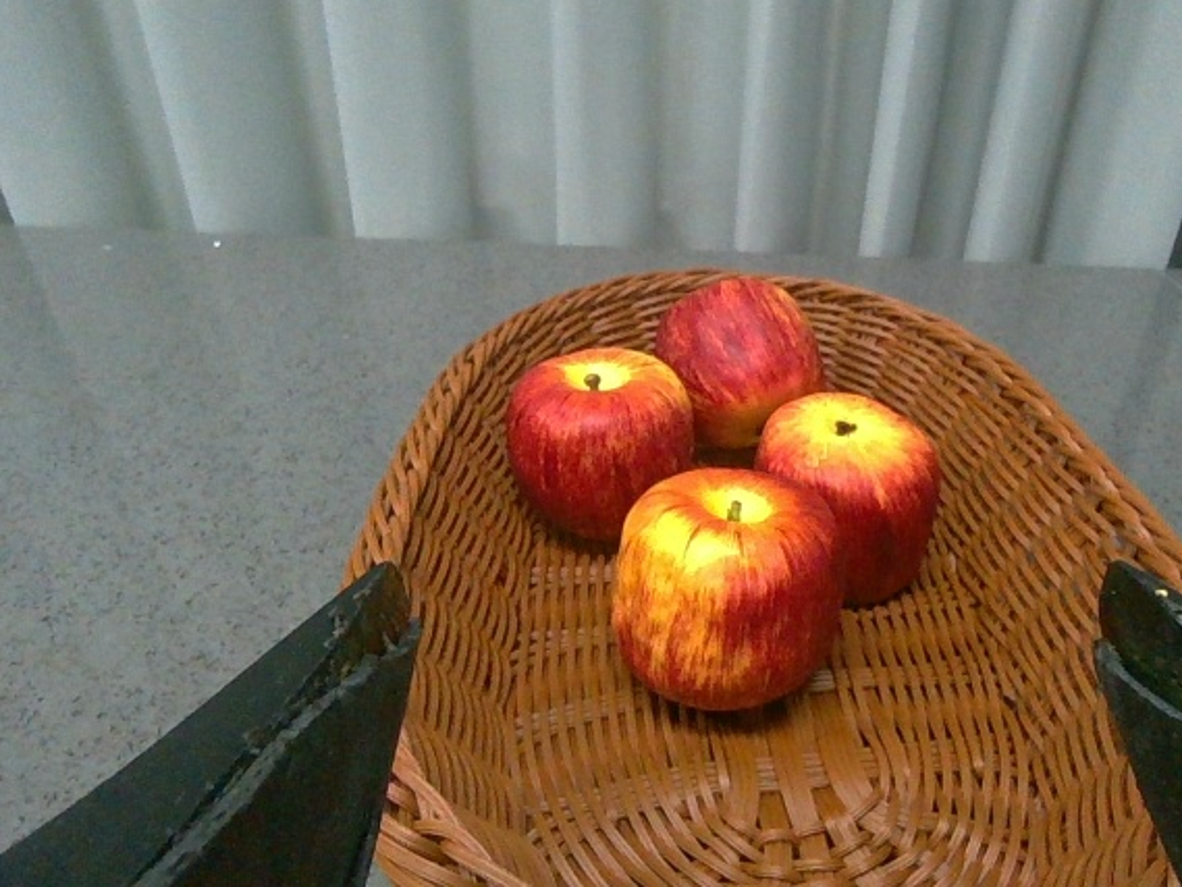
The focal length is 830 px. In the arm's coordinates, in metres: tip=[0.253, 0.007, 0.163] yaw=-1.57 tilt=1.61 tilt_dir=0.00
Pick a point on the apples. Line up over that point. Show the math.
Apples: at (728, 586)
Going straight down, the gripper lands: below the picture
Offset right in the picture ~ 0.011 m
Offset up in the picture ~ 0.097 m
Picture right, in the arm's axes = (cos(yaw), sin(yaw)) = (cos(-1.57), sin(-1.57)) = (0.001, -1.000)
Picture up, in the arm's axes = (-sin(yaw), cos(yaw)) = (1.000, 0.001)
Move = offset right * picture right + offset up * picture up = 0.011 * (0.001, -1.000) + 0.097 * (1.000, 0.001) = (0.097, -0.011) m
Target = tip + move = (0.253, 0.007) + (0.097, -0.011) = (0.350, -0.004) m
Distance to move = sqrt(0.097**2 + (-0.011)**2) = 0.098 m
Lined up before the move (within 0.02 m)? 0.098 >= 0.02, so no
